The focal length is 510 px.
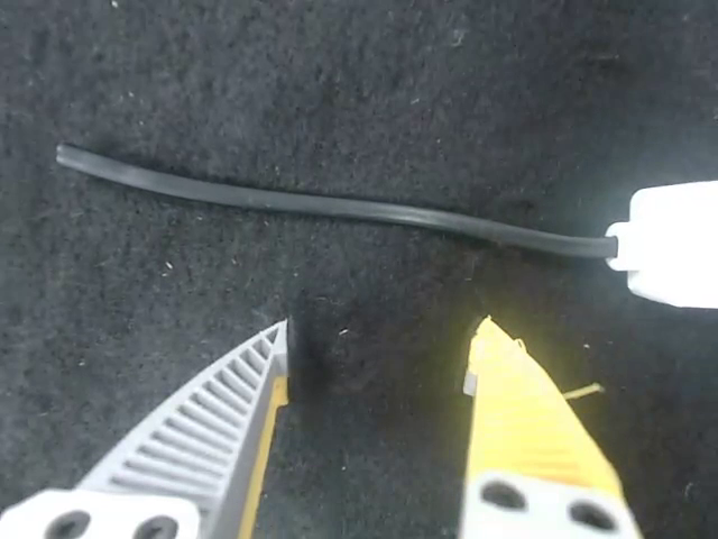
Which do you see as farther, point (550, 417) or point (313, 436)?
point (313, 436)

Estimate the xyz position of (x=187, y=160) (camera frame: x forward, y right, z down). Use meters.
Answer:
(0.123, -0.038, -0.024)

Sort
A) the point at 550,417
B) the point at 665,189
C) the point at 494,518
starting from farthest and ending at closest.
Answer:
the point at 665,189 > the point at 550,417 > the point at 494,518

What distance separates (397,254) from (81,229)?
0.077 metres

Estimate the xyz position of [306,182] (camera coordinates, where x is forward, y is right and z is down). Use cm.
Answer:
(12.6, -1.0, -1.9)

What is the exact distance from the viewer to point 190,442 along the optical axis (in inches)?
3.43

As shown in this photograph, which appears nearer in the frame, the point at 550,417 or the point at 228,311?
the point at 550,417

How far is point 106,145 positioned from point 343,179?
0.057 meters

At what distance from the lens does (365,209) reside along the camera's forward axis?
0.126 metres

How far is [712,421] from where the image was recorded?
0.136 m

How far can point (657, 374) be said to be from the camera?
134 millimetres

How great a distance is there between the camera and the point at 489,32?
0.412 feet

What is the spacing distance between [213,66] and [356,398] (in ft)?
0.290

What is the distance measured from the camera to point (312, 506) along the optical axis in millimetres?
132

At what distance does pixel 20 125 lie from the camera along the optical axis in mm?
120

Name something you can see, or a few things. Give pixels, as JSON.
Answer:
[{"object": "thin cord", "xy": [314, 206]}]

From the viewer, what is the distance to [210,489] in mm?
78

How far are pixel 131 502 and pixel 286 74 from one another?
0.095 meters
